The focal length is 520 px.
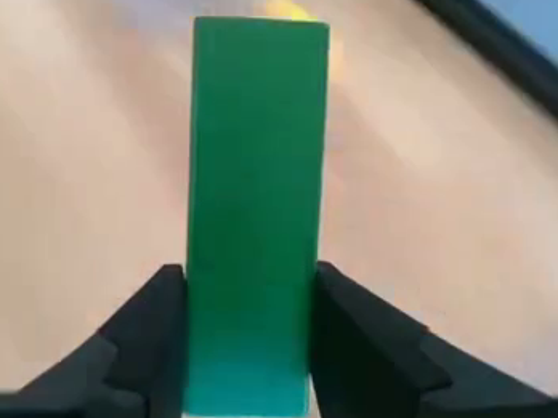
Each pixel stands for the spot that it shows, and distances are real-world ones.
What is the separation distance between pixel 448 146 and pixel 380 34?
0.390ft

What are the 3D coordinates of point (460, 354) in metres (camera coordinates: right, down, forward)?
(0.024, 0.020, 0.074)

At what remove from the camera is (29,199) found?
0.360m

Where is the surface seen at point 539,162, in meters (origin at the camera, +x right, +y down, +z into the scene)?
(0.173, -0.032, 0.385)

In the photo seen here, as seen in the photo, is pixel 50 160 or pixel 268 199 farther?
pixel 50 160

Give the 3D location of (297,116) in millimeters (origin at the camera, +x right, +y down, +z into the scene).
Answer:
(3, -17, 98)

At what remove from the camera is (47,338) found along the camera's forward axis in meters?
0.305

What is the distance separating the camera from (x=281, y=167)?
98 millimetres

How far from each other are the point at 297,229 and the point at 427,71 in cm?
36.2

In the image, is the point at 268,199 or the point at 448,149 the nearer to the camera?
the point at 268,199

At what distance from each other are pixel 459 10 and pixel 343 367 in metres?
0.415

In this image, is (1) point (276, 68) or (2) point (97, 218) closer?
(1) point (276, 68)

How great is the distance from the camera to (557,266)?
346mm

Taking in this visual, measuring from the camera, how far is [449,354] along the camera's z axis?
0.243 ft

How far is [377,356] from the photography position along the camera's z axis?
7.4 cm

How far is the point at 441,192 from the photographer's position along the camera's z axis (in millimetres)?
374

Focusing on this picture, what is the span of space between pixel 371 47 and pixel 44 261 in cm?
30.8

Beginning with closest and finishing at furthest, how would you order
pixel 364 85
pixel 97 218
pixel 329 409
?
pixel 329 409 < pixel 97 218 < pixel 364 85

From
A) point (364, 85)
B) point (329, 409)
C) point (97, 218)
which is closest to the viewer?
point (329, 409)

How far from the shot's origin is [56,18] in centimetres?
45.9

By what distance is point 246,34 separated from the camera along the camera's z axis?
9.5 cm

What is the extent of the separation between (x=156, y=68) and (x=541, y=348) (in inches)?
13.36

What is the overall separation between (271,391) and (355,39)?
39.4 cm
